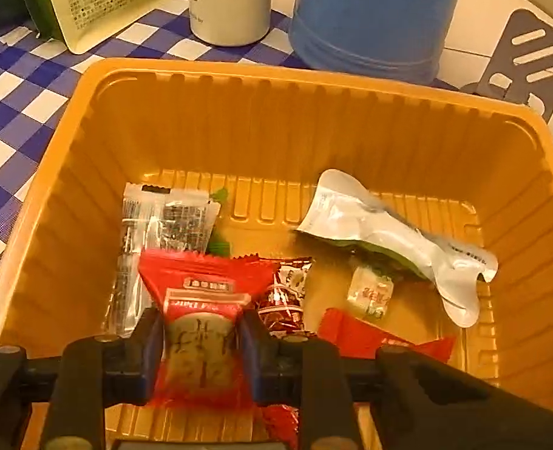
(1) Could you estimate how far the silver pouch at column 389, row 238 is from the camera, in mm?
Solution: ~233 mm.
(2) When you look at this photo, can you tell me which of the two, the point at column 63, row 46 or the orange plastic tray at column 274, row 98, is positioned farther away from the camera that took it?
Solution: The point at column 63, row 46.
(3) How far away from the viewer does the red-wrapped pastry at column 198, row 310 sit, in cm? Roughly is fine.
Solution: ~14 cm.
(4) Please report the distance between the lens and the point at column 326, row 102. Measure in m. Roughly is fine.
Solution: ~0.24 m.
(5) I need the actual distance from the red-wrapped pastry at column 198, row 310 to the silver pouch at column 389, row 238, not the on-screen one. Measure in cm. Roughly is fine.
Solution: ~12 cm.
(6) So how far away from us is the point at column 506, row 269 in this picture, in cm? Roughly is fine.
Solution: ~24 cm.
